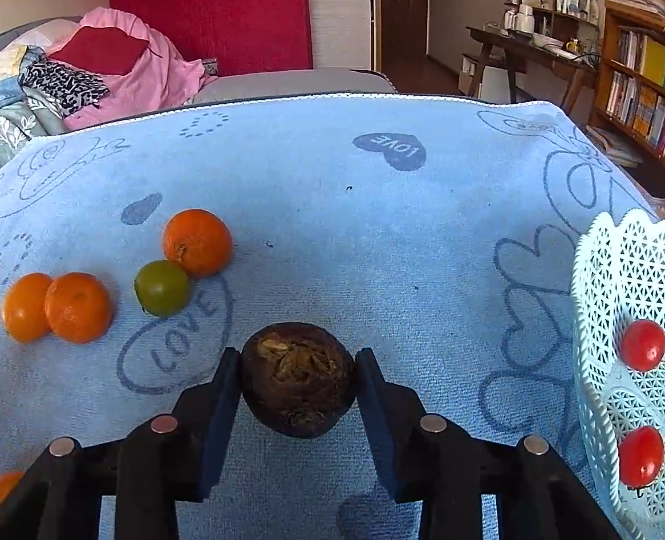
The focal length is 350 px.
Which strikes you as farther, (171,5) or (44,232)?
(171,5)

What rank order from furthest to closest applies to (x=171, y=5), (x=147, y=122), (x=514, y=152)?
(x=171, y=5), (x=147, y=122), (x=514, y=152)

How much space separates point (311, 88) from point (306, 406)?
1.760m

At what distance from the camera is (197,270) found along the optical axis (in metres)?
0.178

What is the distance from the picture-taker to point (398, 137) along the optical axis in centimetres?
31.3

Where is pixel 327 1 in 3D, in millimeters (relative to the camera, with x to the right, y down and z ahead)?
(29, -2371, 2442)

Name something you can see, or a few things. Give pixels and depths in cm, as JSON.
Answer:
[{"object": "green citrus", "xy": [162, 288], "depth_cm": 15.9}, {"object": "dark brown wrinkled fruit", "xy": [297, 379], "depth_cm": 10.3}, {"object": "blue towel", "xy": [356, 215], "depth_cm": 22.9}]

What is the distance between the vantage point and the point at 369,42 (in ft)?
9.046

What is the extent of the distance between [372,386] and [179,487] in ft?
0.189

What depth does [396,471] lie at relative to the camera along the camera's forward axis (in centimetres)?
6.5

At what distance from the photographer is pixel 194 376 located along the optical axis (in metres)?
0.150

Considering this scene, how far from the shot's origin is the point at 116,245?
209 millimetres

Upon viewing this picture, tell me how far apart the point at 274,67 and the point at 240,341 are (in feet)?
9.756

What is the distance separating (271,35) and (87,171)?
2779 millimetres

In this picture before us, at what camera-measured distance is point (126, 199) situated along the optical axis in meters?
0.245

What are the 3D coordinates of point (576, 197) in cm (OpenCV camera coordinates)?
(21.5, -6.2, 24.8)

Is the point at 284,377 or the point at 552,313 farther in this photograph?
the point at 552,313

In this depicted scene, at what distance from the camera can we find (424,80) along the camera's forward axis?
129.02 inches
